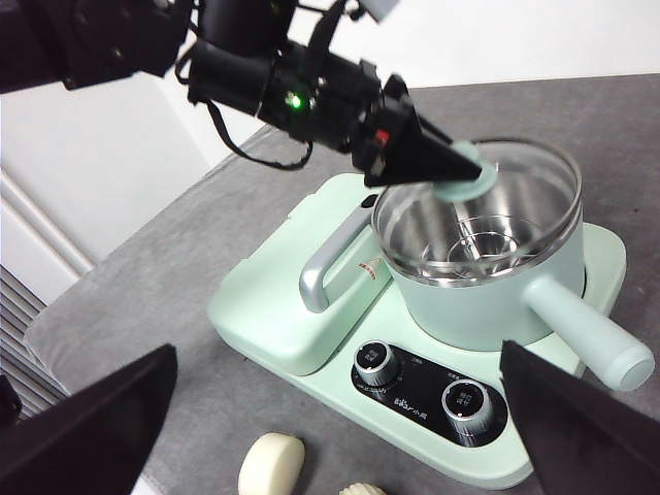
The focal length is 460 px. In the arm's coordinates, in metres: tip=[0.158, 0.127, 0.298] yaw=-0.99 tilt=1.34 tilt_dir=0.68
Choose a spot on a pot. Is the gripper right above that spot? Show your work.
Pot: at (464, 290)
Spot straight below the gripper: below the picture
Offset right in the picture ≈ 0.035 m
Offset up in the picture ≈ 0.163 m
Picture right, in the arm's axes = (cos(yaw), sin(yaw)) = (cos(-0.99), sin(-0.99)) = (0.549, -0.836)
Picture up, in the arm's axes = (-sin(yaw), cos(yaw)) = (0.836, 0.549)
Move = offset right × picture right + offset up × picture up = 0.035 × (0.549, -0.836) + 0.163 × (0.836, 0.549) = (0.155, 0.060) m
Goal = tip + move = (0.158, 0.127) + (0.155, 0.060) = (0.313, 0.187) m
Length of the move = √(0.155² + 0.060²) = 0.166 m
Lined up (within 0.02 m)? 0.166 ≥ 0.02, so no
